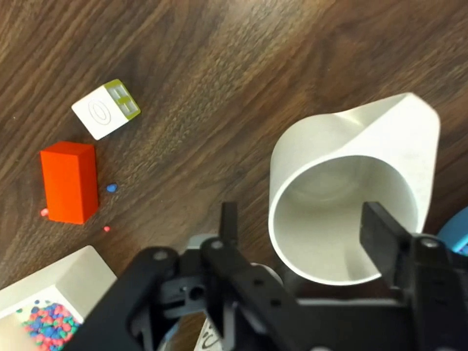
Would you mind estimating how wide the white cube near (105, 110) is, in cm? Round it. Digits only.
4
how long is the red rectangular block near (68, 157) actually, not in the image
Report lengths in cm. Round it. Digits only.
7
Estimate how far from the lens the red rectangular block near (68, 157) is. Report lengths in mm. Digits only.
278
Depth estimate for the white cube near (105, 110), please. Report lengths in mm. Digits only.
261
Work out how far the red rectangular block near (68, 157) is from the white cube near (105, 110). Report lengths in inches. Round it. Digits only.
2
